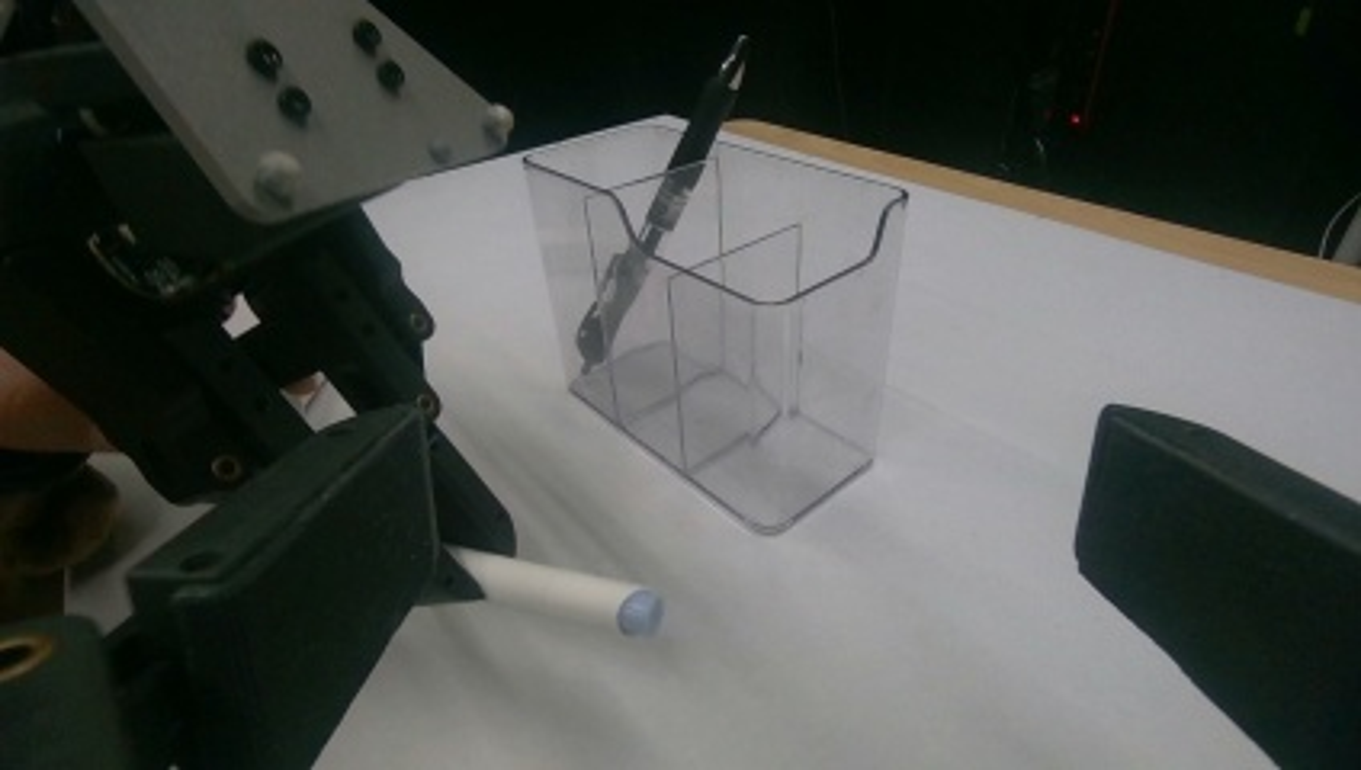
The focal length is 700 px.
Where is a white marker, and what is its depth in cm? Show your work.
Position in the image: (569, 595)
Opposite edges: (468, 573), (659, 616)
Size in pixels = √((659 - 468)² + (616 - 573)²) = 196 px
Physical size ≈ 5.2 cm
Depth = focal length × physical size / size in pixels = 700 × 5.2 / 196 = 18.6 cm
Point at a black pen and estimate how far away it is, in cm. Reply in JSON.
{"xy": [627, 274], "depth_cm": 22.6}
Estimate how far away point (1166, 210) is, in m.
1.754
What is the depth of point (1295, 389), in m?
0.281
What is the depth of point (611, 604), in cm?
17.1
